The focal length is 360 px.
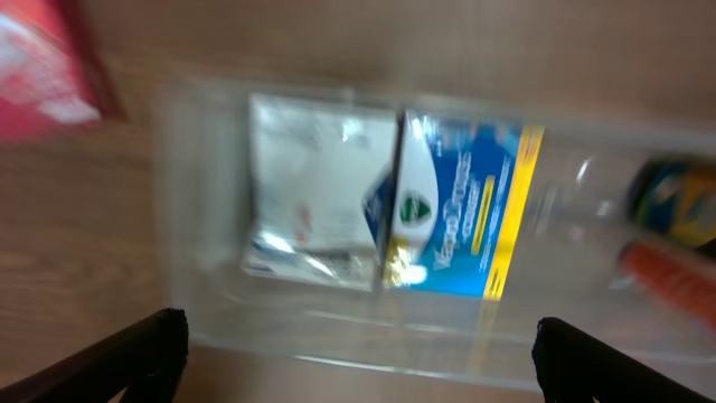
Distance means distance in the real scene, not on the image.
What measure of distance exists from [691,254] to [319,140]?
22.6cm

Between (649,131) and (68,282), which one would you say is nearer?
(649,131)

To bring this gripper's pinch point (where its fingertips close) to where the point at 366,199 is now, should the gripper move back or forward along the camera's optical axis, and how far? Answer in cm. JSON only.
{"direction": "forward", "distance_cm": 12.2}

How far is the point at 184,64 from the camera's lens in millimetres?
240

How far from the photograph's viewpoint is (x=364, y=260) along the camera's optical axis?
22.6 cm

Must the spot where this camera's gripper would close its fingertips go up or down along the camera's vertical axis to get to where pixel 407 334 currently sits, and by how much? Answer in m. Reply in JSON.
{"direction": "down", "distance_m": 0.071}

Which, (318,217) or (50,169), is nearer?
(318,217)

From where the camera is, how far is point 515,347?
11.41 inches

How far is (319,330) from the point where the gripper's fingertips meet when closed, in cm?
21.2

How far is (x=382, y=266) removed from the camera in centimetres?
23.6

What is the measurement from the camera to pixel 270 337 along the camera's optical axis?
297 millimetres

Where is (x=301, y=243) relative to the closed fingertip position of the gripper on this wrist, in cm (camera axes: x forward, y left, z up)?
(12.5, 3.4, 0.9)

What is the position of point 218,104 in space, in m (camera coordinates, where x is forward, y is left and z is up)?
(0.246, 0.096, 0.067)

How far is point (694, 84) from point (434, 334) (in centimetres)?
24.4

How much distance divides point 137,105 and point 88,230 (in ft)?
0.35

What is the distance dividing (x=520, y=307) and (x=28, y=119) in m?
0.36

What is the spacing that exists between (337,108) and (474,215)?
113 millimetres

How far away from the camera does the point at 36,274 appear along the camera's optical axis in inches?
11.41

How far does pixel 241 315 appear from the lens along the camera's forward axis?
0.29 meters

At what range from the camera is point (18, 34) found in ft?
0.69

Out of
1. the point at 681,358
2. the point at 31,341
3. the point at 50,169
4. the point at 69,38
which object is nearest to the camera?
the point at 69,38

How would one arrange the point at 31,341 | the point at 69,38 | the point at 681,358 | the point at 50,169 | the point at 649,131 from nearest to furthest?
1. the point at 69,38
2. the point at 649,131
3. the point at 50,169
4. the point at 681,358
5. the point at 31,341

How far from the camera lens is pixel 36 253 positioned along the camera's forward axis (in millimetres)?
285

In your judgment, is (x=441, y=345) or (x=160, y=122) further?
(x=441, y=345)

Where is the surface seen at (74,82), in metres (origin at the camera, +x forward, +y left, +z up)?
(0.216, 0.171, 0.073)

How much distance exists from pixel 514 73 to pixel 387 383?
0.26 meters

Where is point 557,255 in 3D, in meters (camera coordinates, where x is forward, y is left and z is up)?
(0.265, -0.145, -0.039)
